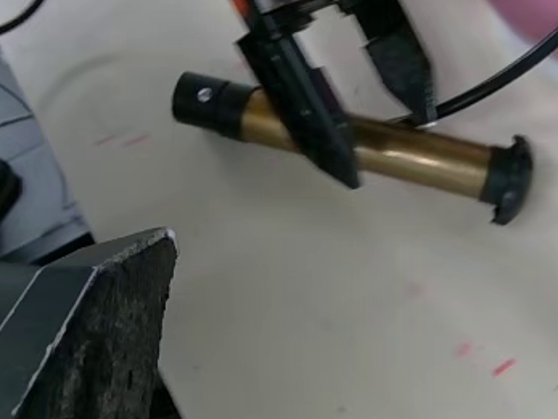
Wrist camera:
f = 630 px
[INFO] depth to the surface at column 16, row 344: 6.4 cm
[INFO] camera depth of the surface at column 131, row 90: 38.3 cm
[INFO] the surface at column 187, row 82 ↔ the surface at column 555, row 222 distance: 19.7 cm
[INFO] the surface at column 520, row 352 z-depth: 27.5 cm
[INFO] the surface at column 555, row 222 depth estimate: 30.2 cm
